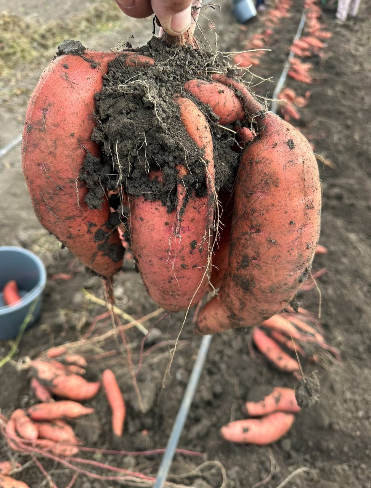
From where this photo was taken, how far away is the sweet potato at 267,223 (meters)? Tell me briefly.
0.432 m or so.
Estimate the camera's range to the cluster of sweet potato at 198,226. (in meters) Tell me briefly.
Looks like 0.432 m.
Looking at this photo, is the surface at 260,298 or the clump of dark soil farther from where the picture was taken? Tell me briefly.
The surface at 260,298 sits farther back.
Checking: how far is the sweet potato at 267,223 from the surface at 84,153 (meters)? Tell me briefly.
Looks like 0.188 m.
